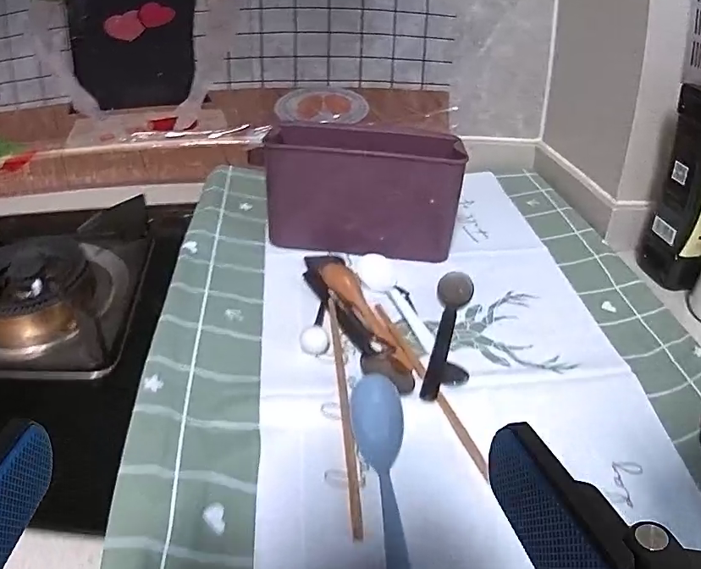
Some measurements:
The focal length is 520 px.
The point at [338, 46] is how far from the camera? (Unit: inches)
23.1 inches
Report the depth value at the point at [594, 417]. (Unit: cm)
34.5 centimeters
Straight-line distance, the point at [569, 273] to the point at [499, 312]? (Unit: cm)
11.5 centimeters
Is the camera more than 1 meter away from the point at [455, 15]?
nope
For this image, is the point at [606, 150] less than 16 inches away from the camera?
nope
